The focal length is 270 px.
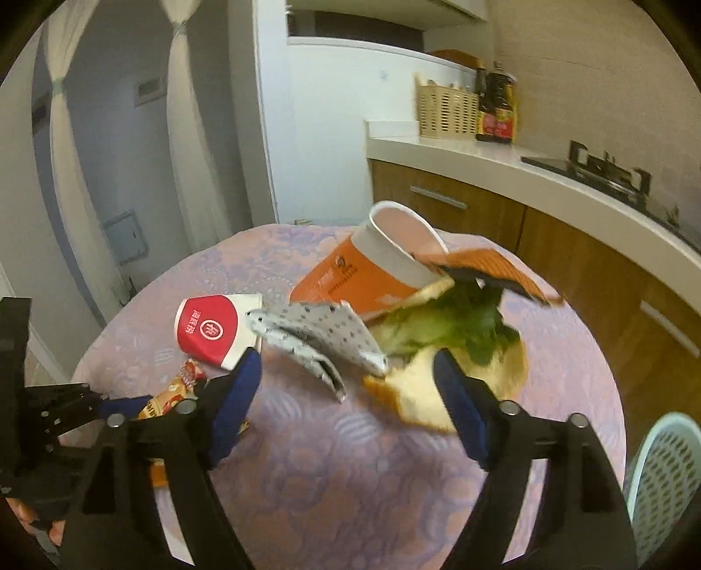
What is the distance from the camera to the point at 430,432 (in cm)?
15.1

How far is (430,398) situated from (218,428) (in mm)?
133

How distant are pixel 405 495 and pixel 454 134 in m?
0.75

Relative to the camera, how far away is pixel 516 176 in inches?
12.39

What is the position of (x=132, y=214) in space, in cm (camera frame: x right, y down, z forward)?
(-153.1, -49.9, 139.4)

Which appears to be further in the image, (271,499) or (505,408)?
(271,499)

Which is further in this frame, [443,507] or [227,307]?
[227,307]

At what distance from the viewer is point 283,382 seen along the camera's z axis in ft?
0.64

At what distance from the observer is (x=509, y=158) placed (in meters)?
0.37

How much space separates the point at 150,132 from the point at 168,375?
6.176 ft

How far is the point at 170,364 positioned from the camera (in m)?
0.21

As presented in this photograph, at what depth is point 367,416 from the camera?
0.17 m

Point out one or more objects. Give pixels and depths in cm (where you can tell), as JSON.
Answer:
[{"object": "pale blue trash basket", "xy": [666, 478]}, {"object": "kitchen counter", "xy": [526, 171], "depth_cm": 29.7}, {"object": "dotted wrapper", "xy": [324, 333], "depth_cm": 15.3}]

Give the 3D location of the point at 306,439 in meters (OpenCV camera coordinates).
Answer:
(-0.028, 0.101, 0.154)

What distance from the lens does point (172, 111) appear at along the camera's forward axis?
0.54m

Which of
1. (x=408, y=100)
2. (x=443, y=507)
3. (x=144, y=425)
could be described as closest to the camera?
(x=144, y=425)

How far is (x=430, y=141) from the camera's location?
1.661 ft

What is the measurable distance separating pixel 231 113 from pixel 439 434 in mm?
907
